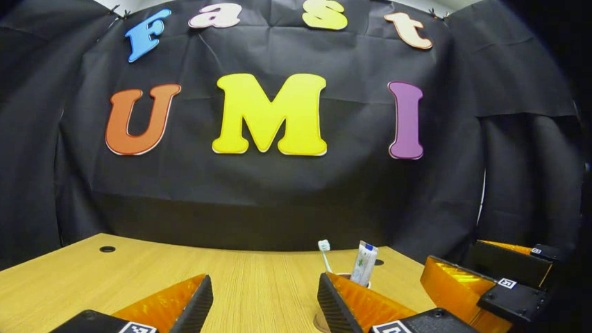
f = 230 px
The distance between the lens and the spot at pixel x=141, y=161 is 16.0 inches.
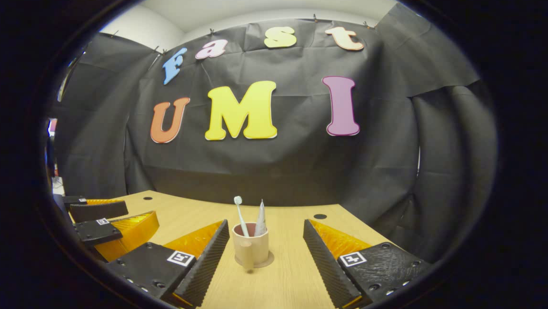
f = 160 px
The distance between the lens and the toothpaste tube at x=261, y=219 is 10.6 inches.
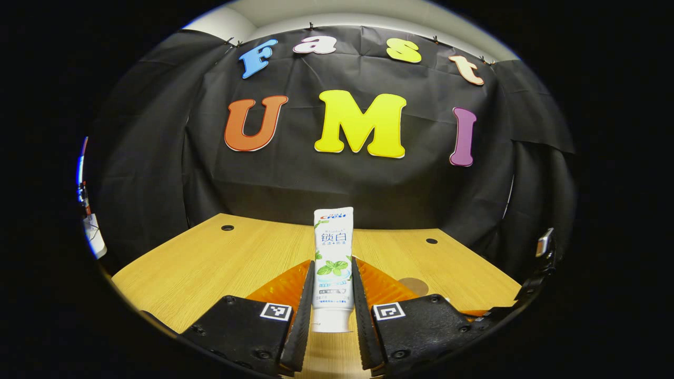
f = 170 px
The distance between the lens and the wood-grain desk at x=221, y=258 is 14.1 inches.
